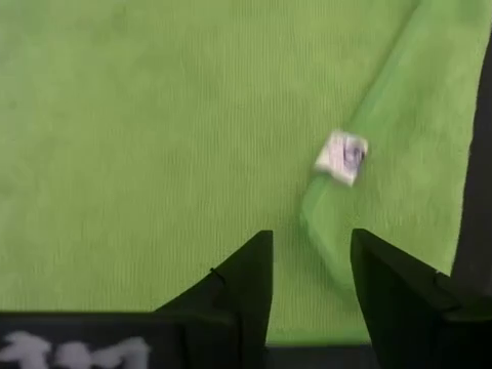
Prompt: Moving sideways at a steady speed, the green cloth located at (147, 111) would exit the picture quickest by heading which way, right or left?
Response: left

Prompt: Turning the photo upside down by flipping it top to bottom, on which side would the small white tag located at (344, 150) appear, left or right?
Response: right

